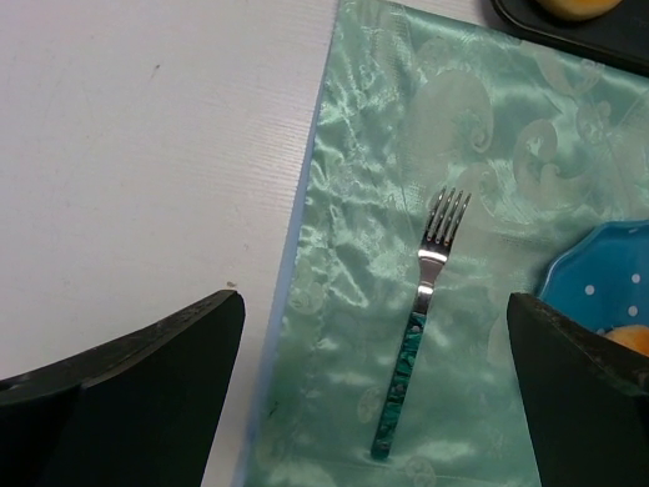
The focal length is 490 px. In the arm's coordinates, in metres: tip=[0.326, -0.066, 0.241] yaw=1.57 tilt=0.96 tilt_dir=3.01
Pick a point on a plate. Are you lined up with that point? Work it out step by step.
Plate: at (617, 279)
Spot straight below the gripper: (332, 289)
Offset right in the image ~ 0.228 m
Offset up in the image ~ 0.007 m
Image right, in the arm's axes = (cos(yaw), sin(yaw)) = (cos(1.57), sin(1.57)) = (0.001, 1.000)
Image up, in the arm's axes = (-sin(yaw), cos(yaw)) = (-1.000, 0.001)
Move = offset right * image right + offset up * image up = 0.228 * (0.001, 1.000) + 0.007 * (-1.000, 0.001) = (-0.007, 0.228) m
New position = tip + move = (0.326, -0.066) + (-0.007, 0.228) = (0.319, 0.162) m
Distance to move = sqrt((-0.007)**2 + 0.228**2) = 0.228 m
Lined up (within 0.02 m)? 0.228 >= 0.02, so no
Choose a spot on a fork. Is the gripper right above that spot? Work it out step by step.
Fork: at (447, 210)
Spot straight below the gripper: (332, 289)
Offset right in the image ~ 0.088 m
Offset up in the image ~ 0.061 m
Image right, in the arm's axes = (cos(yaw), sin(yaw)) = (cos(1.57), sin(1.57)) = (0.001, 1.000)
Image up, in the arm's axes = (-sin(yaw), cos(yaw)) = (-1.000, 0.001)
Move = offset right * image right + offset up * image up = 0.088 * (0.001, 1.000) + 0.061 * (-1.000, 0.001) = (-0.061, 0.088) m
New position = tip + move = (0.326, -0.066) + (-0.061, 0.088) = (0.265, 0.022) m
Distance to move = sqrt((-0.061)**2 + 0.088**2) = 0.107 m
Lined up (within 0.02 m)? 0.107 >= 0.02, so no
